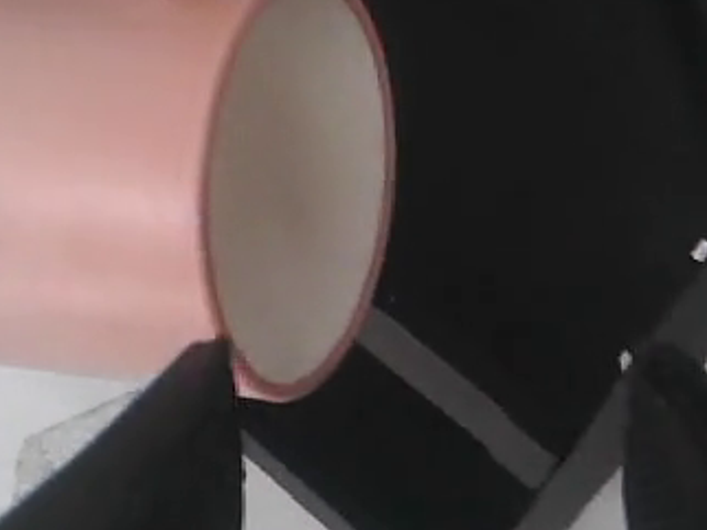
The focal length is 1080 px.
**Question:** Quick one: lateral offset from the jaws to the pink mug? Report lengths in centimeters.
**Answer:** 6.1 to the left

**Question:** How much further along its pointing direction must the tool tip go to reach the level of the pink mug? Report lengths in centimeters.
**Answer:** 6.8

